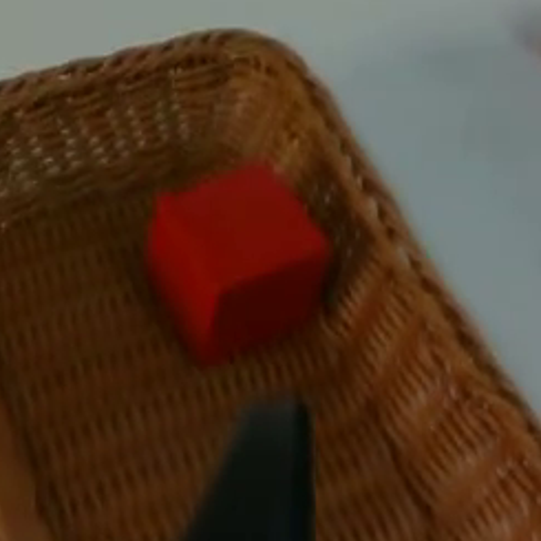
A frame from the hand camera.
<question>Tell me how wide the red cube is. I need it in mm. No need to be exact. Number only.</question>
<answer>66</answer>
